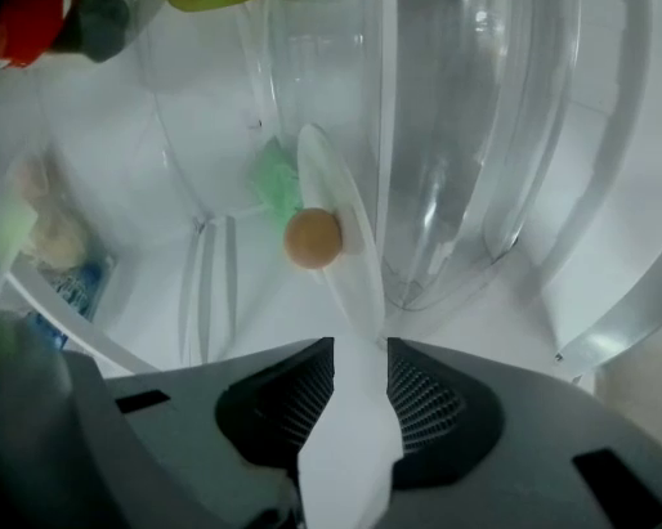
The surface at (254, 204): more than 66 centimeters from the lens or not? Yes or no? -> no
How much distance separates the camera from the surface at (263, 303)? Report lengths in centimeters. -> roughly 19.8 centimeters
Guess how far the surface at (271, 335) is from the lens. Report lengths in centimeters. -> roughly 17.3 centimeters
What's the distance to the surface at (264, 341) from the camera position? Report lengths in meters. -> roughly 0.170 meters
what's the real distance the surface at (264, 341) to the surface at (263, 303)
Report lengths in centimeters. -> roughly 4.2 centimeters
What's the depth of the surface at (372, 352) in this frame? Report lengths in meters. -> roughly 0.153 meters
